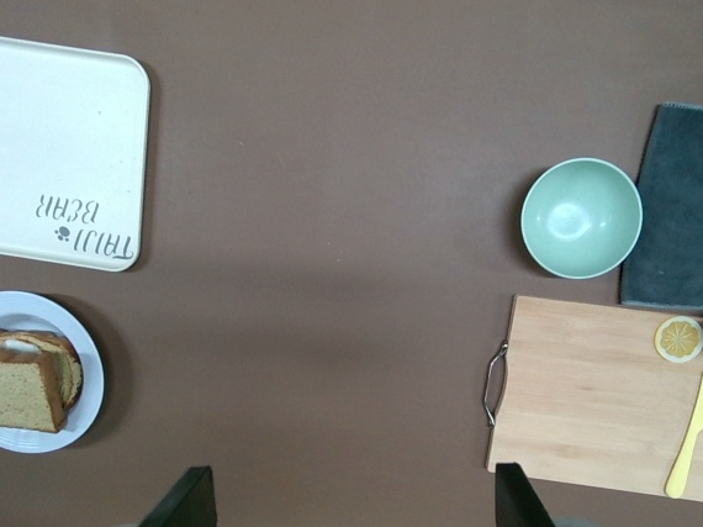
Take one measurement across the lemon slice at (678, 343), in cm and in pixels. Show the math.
True size ≈ 5.7 cm
Opposite edges: (678, 316), (678, 362)
Size in pixels = 362 - 316 = 46 px
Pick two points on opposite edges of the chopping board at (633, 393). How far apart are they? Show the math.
True size ≈ 23.4 cm
Opposite edges: (620, 489), (645, 312)
Size in pixels = √((645 - 620)² + (489 - 312)²) = 179 px
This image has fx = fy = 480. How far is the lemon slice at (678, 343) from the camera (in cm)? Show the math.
Distance = focal length · true size / size in pixels = 480 · 5.7 / 46 = 59.5 cm
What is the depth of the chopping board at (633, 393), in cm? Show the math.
Distance = focal length · true size / size in pixels = 480 · 23.4 / 179 = 62.7 cm
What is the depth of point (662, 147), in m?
0.558
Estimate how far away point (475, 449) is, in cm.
63.1
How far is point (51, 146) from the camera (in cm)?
60.3
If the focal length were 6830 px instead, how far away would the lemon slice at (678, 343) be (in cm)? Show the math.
Distance = focal length · true size / size in pixels = 6830 · 5.7 / 46 = 846.3 cm
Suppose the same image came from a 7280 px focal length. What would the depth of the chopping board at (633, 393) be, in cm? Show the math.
Distance = focal length · true size / size in pixels = 7280 · 23.4 / 179 = 951.7 cm
